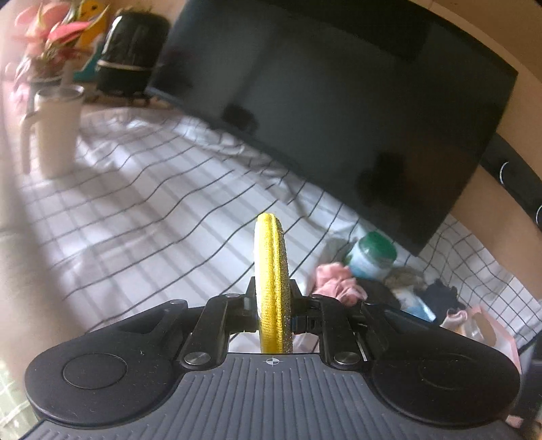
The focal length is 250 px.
What is the depth value of the spot at (392, 78)?

319 millimeters.

What depth would a depth sensor at the camera report for the spot at (128, 327)?

66 millimeters.

Depth estimate for the spot at (153, 227), please.

320 millimeters.

Tell me the distance from the camera to the spot at (387, 166).

370 millimeters.

Between the spot at (187, 269) and the spot at (279, 328), which is nearer the lens?

The spot at (279, 328).

